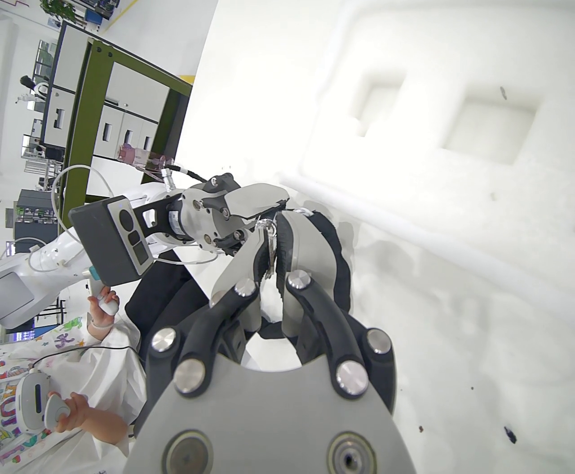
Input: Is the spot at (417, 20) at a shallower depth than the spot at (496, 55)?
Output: no
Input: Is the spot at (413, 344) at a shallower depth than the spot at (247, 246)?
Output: no
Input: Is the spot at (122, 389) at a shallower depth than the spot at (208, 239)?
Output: no
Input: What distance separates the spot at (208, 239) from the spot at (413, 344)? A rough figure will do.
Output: 23 cm
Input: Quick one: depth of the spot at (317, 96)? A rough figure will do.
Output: 22 cm
